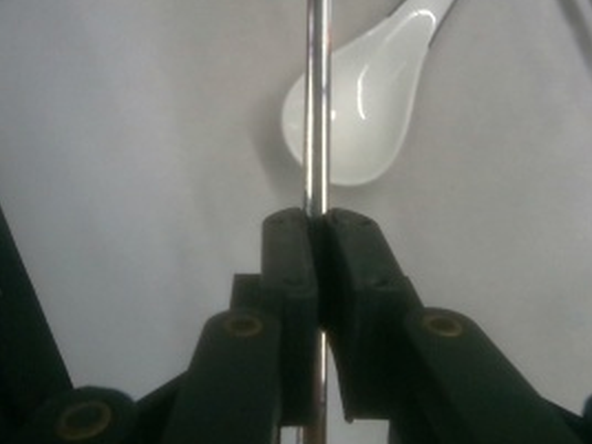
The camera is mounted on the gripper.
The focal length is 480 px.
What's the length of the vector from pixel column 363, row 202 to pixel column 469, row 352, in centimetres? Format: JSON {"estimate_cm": 12.2}
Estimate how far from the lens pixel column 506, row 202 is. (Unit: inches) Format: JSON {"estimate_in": 7.4}
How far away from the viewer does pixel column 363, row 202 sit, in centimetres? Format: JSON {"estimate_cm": 18.0}
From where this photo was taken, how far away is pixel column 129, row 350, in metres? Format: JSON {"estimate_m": 0.165}
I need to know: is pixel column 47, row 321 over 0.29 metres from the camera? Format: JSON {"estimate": false}
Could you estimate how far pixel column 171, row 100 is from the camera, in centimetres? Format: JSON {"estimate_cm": 17.0}
